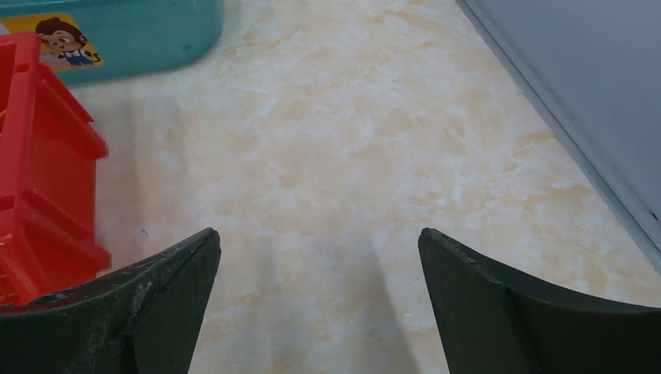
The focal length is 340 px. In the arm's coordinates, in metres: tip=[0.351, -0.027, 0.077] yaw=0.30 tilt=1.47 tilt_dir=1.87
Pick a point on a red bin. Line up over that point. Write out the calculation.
Red bin: at (51, 144)
Going straight down, the gripper lands at: (323, 283)
Offset right in the image ≈ -0.156 m
Offset up in the image ≈ 0.062 m
Image right, in the arm's axes = (cos(yaw), sin(yaw)) = (cos(0.30), sin(0.30)) = (0.955, 0.296)
Image up, in the arm's axes = (-sin(yaw), cos(yaw)) = (-0.296, 0.955)
Move = offset right × image right + offset up × image up = -0.156 × (0.955, 0.296) + 0.062 × (-0.296, 0.955) = (-0.167, 0.013) m
Target = tip + move = (0.351, -0.027) + (-0.167, 0.013) = (0.184, -0.014) m
Distance to move = √((-0.167)² + 0.013²) = 0.168 m
Already lined up (within 0.02 m)? 0.168 ≥ 0.02, so no
